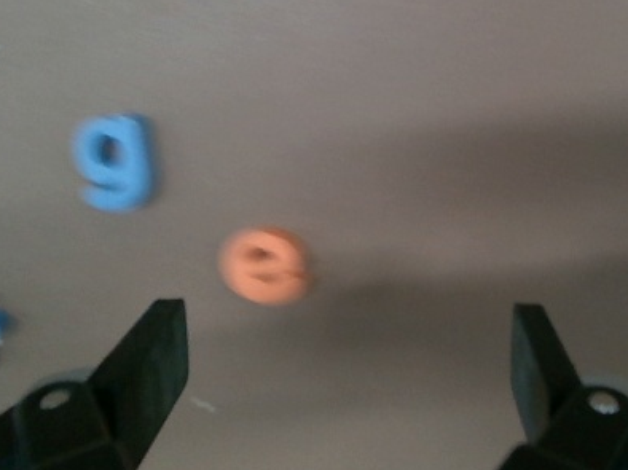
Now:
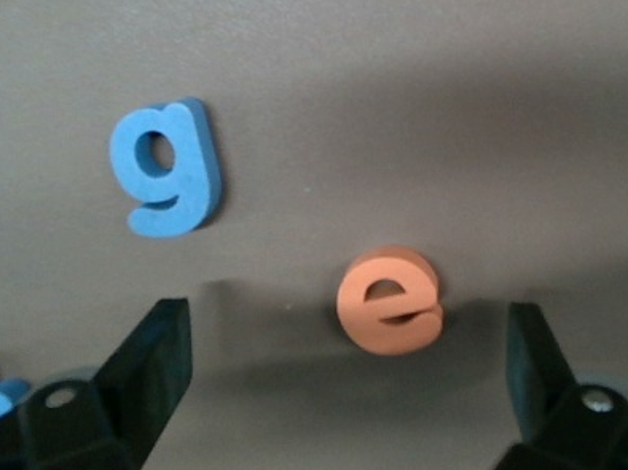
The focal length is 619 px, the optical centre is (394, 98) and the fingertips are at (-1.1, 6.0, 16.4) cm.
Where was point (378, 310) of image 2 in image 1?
[256, 270]
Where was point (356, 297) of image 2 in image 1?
[241, 259]
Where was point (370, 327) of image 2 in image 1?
[250, 281]
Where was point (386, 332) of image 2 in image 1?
[261, 285]
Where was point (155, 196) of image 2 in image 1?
[105, 181]
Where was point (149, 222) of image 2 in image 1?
[99, 198]
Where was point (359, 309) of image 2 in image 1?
[242, 267]
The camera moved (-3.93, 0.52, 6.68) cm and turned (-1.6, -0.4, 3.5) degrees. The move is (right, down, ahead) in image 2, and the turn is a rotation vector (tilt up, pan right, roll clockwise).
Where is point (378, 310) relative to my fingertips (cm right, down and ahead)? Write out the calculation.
Match in image 1: (256, 270)
Lens distortion: small
Without the rotation = (256, 270) rotated by (1.6, 0.4, -3.5) degrees = (272, 259)
Shift in x = 272 - 378 = -106 px
Pixels from centre = 272 - 394 = -122 px
Depth = (focal length × move right - pixels from centre × move ahead) / shift = (619 × (-3.93) - (-122) × 6.68) / (-106) = (-2432.67 - (-814.96)) / (-106) = -1617.71 / (-106) = 15.3 cm
Right of the camera = (x - centre x) × depth / focal length = (378 - 394) × 15.3 / 619 = -0.4 cm
Down from the camera = (y - centre y) × depth / focal length = (310 - 98) × 15.3 / 619 = 5.2 cm
From the fingertips = (right, down, depth) - fingertips = (-0.4, 5.2, 15.3) - (-1.1, 6.0, 16.4) = (0.7, -0.8, -1.1) cm
Between the fingers? yes
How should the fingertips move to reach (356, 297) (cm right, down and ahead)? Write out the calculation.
Match in image 1: (241, 259)
Lens distortion: small
Without the rotation = (241, 259) rotated by (1.6, 0.4, -3.5) degrees = (256, 249)
Shift in x = 256 - 356 = -100 px
Pixels from centre = 256 - 394 = -138 px
Depth = (focal length × move right - pixels from centre × move ahead) / shift = (619 × (-3.93) - (-138) × 6.68) / (-100) = (-2432.67 - (-921.84)) / (-100) = -1510.83 / (-100) = 15.1 cm
Right of the camera = (x - centre x) × depth / focal length = (356 - 394) × 15.1 / 619 = -0.9 cm
Down from the camera = (y - centre y) × depth / focal length = (297 - 98) × 15.1 / 619 = 4.9 cm
From the fingertips = (right, down, depth) - fingertips = (-0.9, 4.9, 15.1) - (-1.1, 6.0, 16.4) = (0.2, -1.1, -1.3) cm
Between the fingers? maybe
